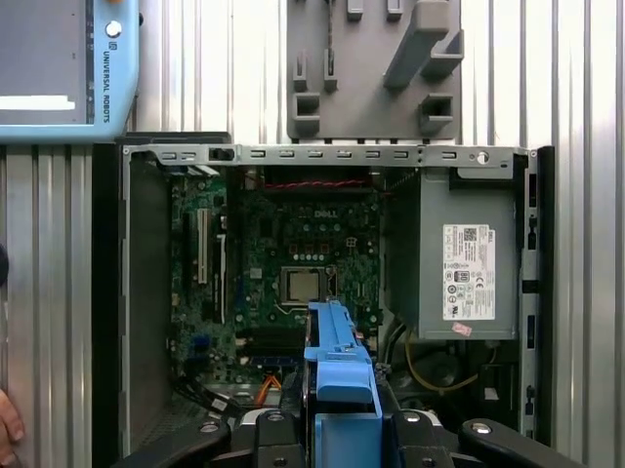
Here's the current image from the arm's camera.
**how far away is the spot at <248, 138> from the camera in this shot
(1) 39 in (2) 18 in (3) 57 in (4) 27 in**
2

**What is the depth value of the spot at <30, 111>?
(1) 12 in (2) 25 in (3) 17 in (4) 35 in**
3

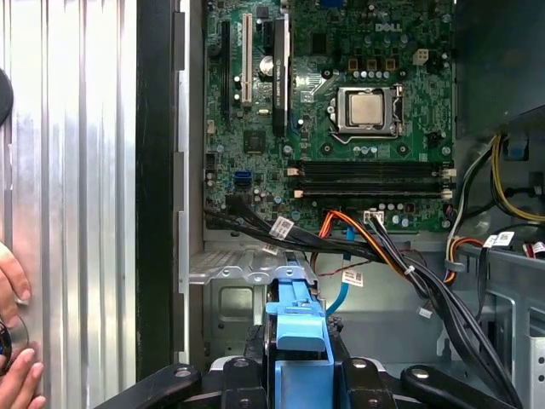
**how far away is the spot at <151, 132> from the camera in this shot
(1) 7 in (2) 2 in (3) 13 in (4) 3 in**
1

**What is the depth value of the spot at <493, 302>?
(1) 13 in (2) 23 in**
1

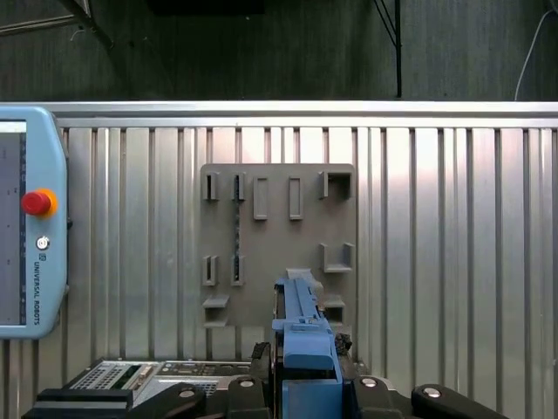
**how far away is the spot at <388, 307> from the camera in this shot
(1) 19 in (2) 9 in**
1

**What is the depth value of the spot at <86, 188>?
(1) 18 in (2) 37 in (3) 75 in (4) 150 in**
1

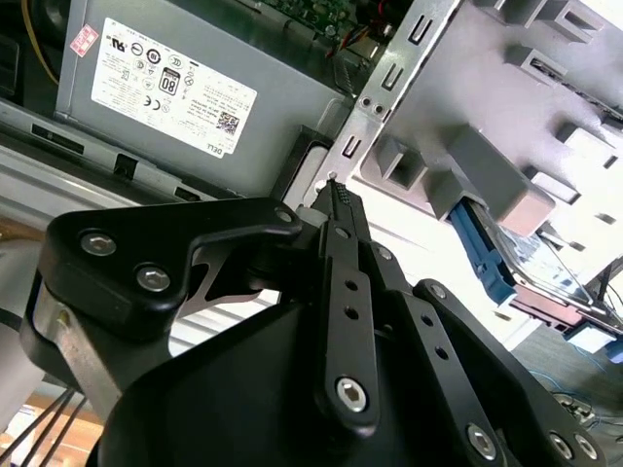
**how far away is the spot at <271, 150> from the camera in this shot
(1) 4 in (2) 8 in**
2

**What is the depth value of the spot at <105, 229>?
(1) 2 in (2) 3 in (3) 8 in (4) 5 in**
2

